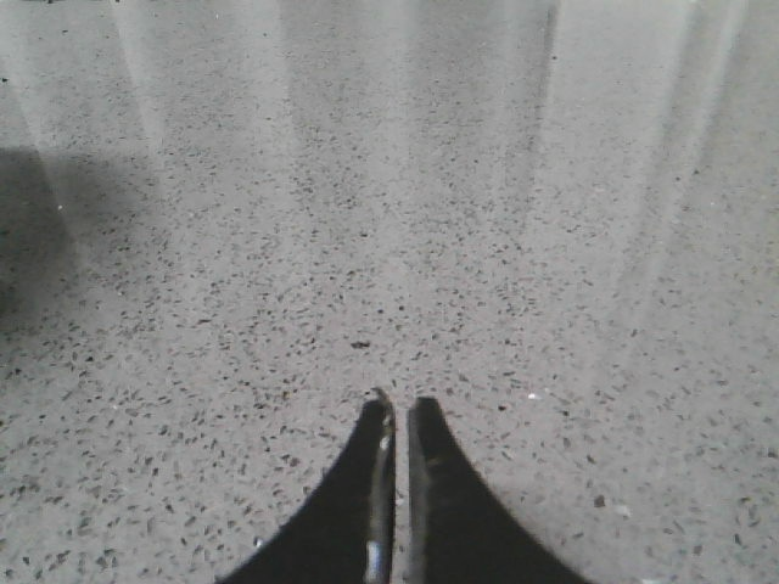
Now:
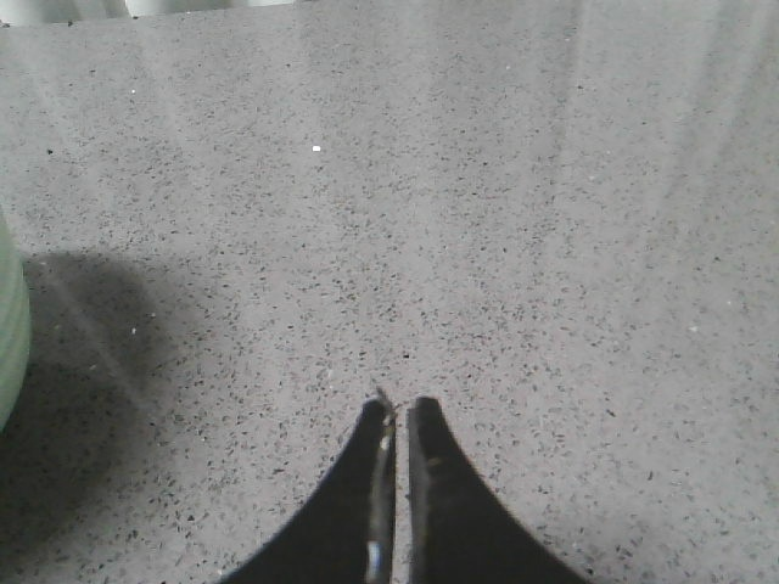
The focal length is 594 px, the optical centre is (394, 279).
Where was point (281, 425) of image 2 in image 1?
[215, 284]
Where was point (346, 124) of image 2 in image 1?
[318, 73]
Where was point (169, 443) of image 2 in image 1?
[80, 295]
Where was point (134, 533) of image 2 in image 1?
[18, 370]
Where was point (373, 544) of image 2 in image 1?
on the gripper
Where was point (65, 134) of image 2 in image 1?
[24, 69]
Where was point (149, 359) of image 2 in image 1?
[71, 229]
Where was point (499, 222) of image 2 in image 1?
[471, 142]
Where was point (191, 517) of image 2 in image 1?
[92, 357]
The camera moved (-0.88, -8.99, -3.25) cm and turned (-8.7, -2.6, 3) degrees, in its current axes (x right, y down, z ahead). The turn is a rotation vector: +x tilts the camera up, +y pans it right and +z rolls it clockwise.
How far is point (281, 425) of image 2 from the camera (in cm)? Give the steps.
In image 1: (215, 284)
Lens distortion: small
Corrected for the turn = (215, 284) rotated by (8.7, 2.6, -3) degrees = (241, 202)
Disparity in y = 202 - 425 = -223 px
Pixels from centre = 202 - 279 = -77 px
Depth = (focal length * move down - pixels from centre * move ahead) / disparity = (594 * (-8.99) - (-77) * (-3.25)) / (-223) = (-5340.06 - 250.25) / (-223) = -5590.31 / (-223) = 25.1 cm
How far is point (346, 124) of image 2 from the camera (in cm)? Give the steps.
In image 1: (318, 73)
Lens distortion: small
Corrected for the turn = (318, 73) rotated by (8.7, 2.6, -3) degrees = (327, -29)
Disparity in y = -29 - 124 = -153 px
Pixels from centre = -29 - 279 = -308 px
Depth = (focal length * move down - pixels from centre * move ahead) / disparity = (594 * (-8.99) - (-308) * (-3.25)) / (-153) = (-5340.06 - 1001) / (-153) = -6341.06 / (-153) = 41.4 cm
